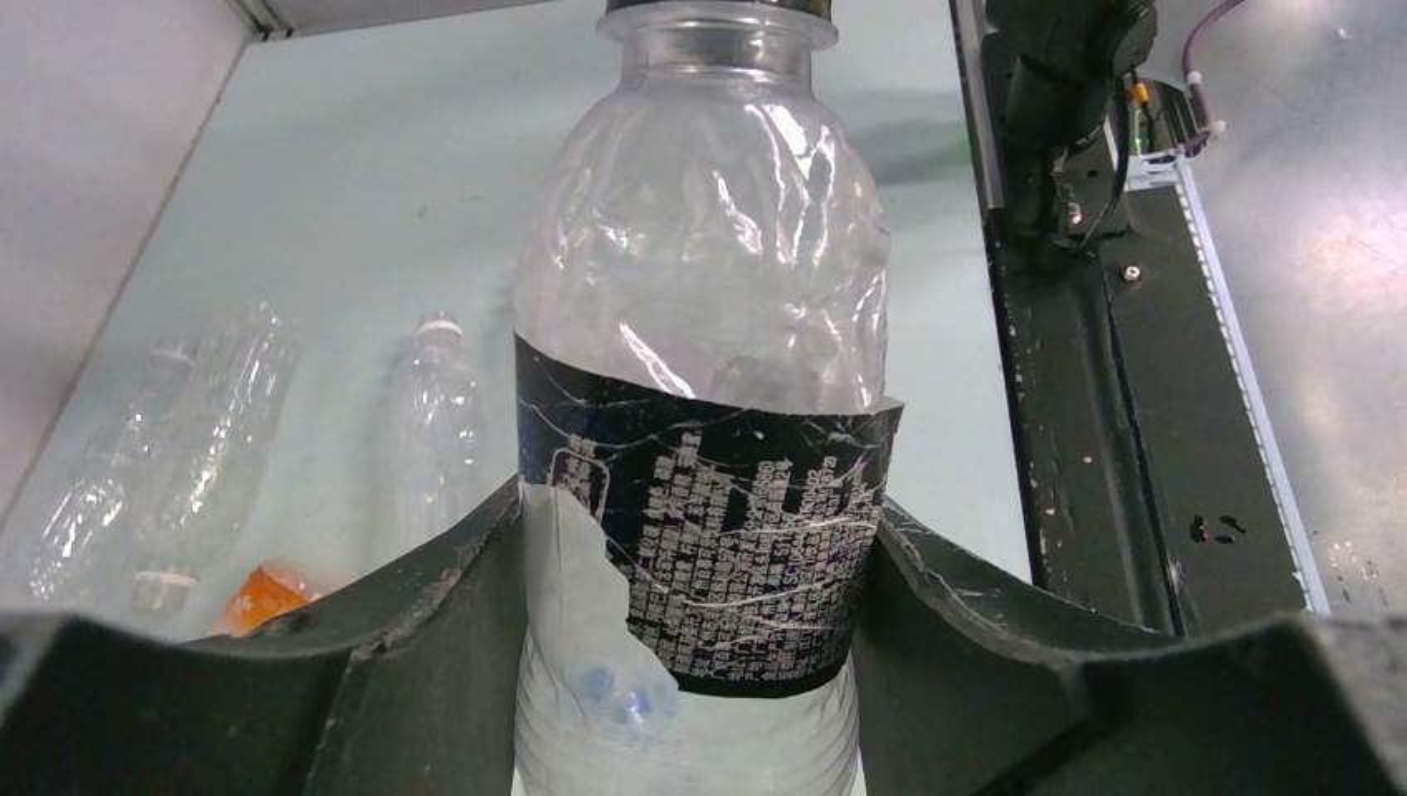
(1) Which of the dark printed label and the bottle @ (198, 496) is at the greater distance from the camera? Use a full sentence.
Solution: Between the dark printed label and the bottle @ (198, 496), the one lying at greater depth is the bottle.
(2) How much length does the bottle @ (198, 496) have? Use a full sentence.
Solution: The overall length of the bottle @ (198, 496) works out to 21.0 centimeters.
(3) Say how far the dark printed label @ (730, 493) is from the bottle @ (198, 496). Use a full sentence.
Solution: The 3D distance between the dark printed label @ (730, 493) and the bottle @ (198, 496) comes to 49.5 centimeters.
